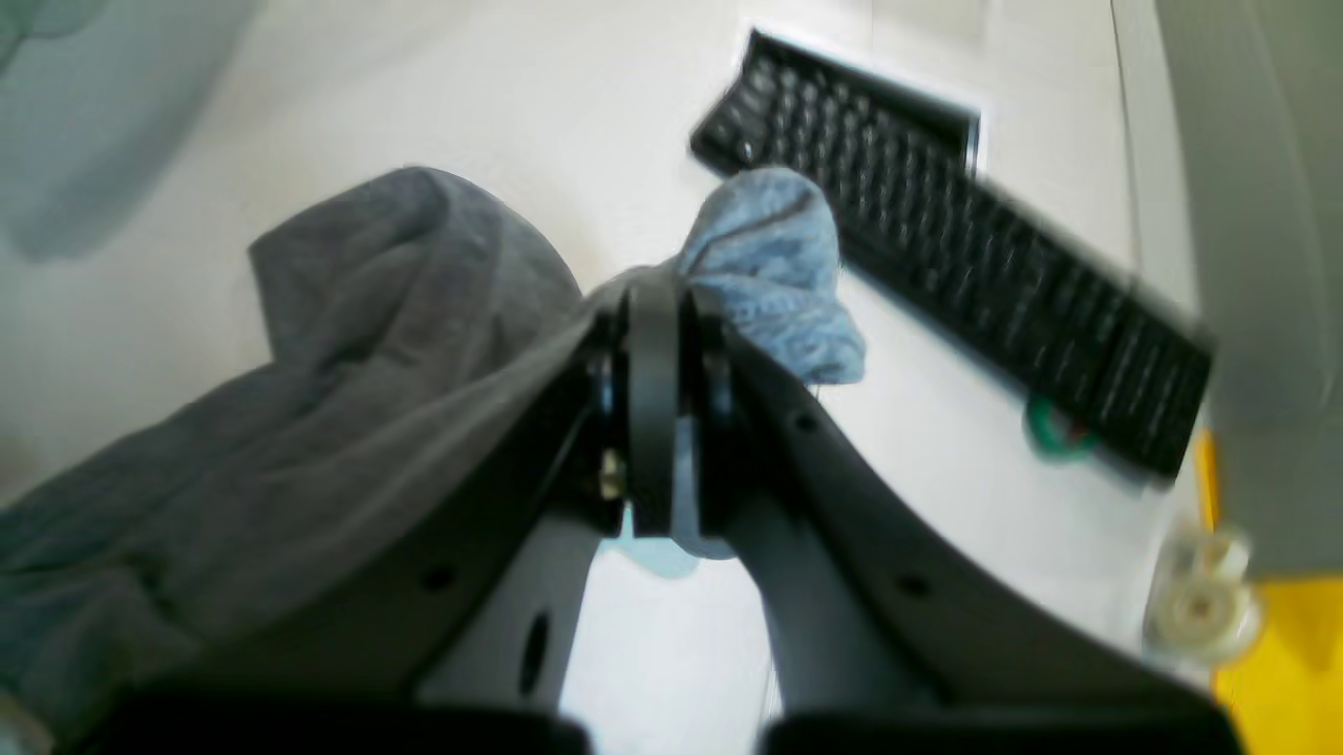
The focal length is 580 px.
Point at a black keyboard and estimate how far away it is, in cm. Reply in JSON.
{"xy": [943, 253], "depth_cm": 44.2}
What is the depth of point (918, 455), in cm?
40.4
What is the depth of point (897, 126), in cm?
47.9
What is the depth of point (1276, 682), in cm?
41.1
